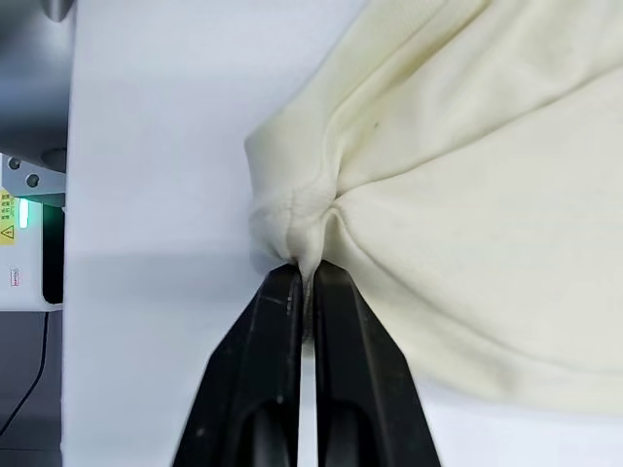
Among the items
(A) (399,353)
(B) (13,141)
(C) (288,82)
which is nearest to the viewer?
(A) (399,353)

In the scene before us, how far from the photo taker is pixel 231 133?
8.8 centimetres

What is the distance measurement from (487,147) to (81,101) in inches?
5.05

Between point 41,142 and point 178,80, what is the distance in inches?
3.31

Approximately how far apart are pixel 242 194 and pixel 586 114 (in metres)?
0.11

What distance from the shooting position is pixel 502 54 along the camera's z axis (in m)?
0.09

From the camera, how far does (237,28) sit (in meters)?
0.09

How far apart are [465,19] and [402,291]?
8.7 centimetres

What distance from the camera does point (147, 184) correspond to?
0.09 meters

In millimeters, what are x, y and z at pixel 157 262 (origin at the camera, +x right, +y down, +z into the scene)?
(-47, 4, 90)

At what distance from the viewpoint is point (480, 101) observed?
0.09 metres

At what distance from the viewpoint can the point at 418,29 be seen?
3.44 inches

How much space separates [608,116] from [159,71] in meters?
0.14

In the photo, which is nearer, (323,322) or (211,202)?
(323,322)

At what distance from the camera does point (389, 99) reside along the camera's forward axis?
0.09 meters

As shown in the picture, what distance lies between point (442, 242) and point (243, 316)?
0.206ft

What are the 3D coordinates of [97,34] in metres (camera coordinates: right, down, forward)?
(-0.067, -0.068, 0.092)

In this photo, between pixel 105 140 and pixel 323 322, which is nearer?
pixel 323 322

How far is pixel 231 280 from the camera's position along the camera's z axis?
0.282 ft

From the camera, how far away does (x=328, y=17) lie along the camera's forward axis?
0.09 metres

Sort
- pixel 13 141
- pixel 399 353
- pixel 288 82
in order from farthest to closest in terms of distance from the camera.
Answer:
pixel 13 141, pixel 288 82, pixel 399 353

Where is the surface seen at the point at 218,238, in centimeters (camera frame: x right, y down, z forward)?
(-2.7, -0.3, 8.7)
